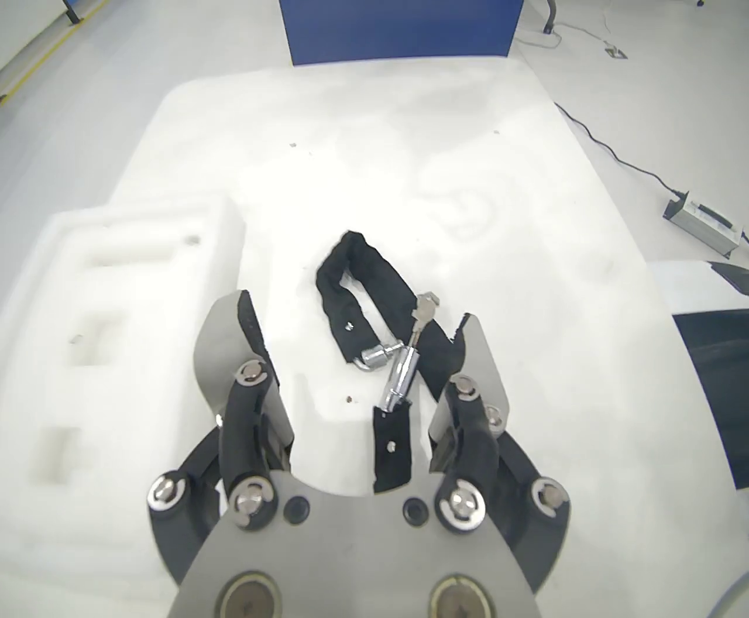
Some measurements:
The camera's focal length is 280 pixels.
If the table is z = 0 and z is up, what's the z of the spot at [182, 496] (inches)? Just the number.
5.9
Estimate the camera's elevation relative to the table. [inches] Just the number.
8.9
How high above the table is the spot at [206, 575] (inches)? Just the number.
6.4
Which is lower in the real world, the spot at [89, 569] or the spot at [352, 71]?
spot at [352, 71]
